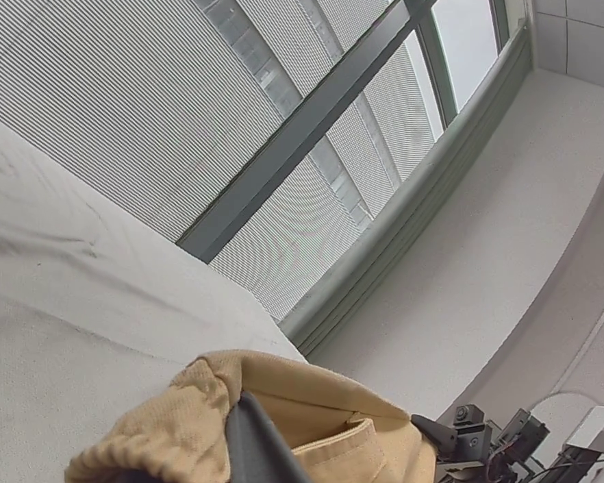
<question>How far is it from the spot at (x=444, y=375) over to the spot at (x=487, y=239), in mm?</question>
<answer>810 millimeters</answer>
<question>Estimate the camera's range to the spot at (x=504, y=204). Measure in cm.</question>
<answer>213 centimeters</answer>
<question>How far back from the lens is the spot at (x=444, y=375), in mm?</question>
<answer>1875 millimeters</answer>
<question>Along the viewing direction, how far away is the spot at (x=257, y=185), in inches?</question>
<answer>56 inches</answer>
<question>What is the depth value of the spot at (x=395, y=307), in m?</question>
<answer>2.14 meters</answer>
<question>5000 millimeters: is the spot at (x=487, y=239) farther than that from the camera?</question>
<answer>No</answer>
